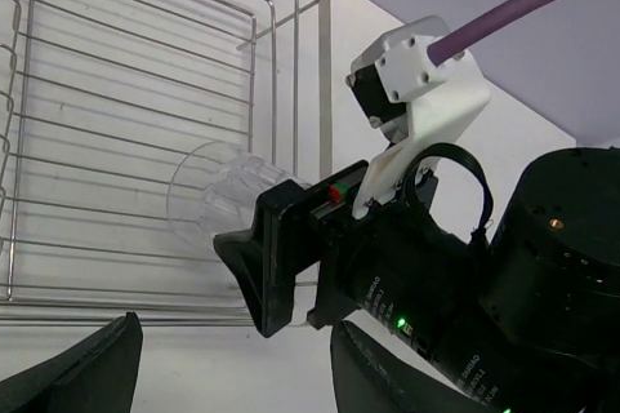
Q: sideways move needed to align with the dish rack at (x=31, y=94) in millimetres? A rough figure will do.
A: 169 mm left.
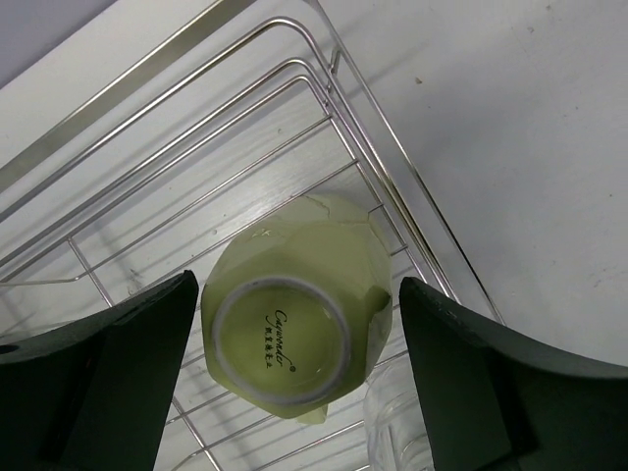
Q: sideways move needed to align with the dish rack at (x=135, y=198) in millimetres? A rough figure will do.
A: 123 mm left.
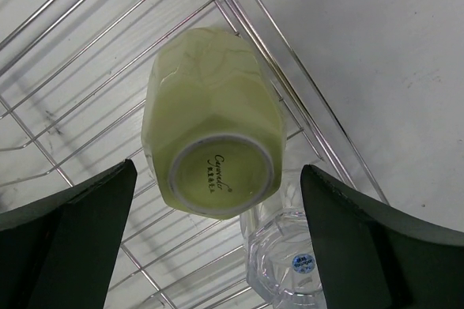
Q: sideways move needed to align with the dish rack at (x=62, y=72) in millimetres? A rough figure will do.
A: 145 mm left.
